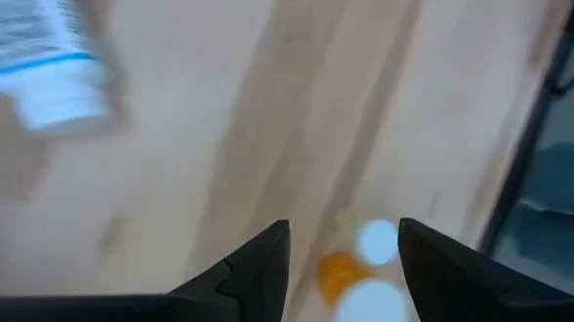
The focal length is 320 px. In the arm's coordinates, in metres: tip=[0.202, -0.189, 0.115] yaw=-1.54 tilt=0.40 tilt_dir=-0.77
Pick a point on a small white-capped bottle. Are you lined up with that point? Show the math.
Small white-capped bottle: pixel (53, 69)
Where the gripper would land: (281, 193)
Offset right in the picture: about -0.121 m
Offset up in the picture: about 0.071 m
Picture right, in the arm's axes = (cos(yaw), sin(yaw)) = (cos(-1.54), sin(-1.54)) = (0.031, -1.000)
Picture up, in the arm's axes = (-sin(yaw), cos(yaw)) = (1.000, 0.031)
Move = offset right * picture right + offset up * picture up = -0.121 * (0.031, -1.000) + 0.071 * (1.000, 0.031) = (0.067, 0.123) m
Goal = tip + move = (0.202, -0.189) + (0.067, 0.123) = (0.269, -0.066) m
Distance to move = sqrt(0.067^2 + 0.123^2) = 0.140 m
Lined up (within 0.02 m)? 0.140 >= 0.02, so no
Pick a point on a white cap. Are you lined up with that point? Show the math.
White cap: pixel (372, 318)
Where the gripper would land: (281, 193)
Offset right in the picture: about 0.038 m
Offset up in the picture: about -0.064 m
Picture right, in the arm's axes = (cos(yaw), sin(yaw)) = (cos(-1.54), sin(-1.54)) = (0.031, -1.000)
Picture up, in the arm's axes = (-sin(yaw), cos(yaw)) = (1.000, 0.031)
Move = offset right * picture right + offset up * picture up = 0.038 * (0.031, -1.000) + (-0.064) * (1.000, 0.031) = (-0.063, -0.040) m
Goal = tip + move = (0.202, -0.189) + (-0.063, -0.040) = (0.139, -0.229) m
Distance to move = sqrt((-0.063)^2 + (-0.040)^2) = 0.075 m
Lined up (within 0.02 m)? 0.075 >= 0.02, so no
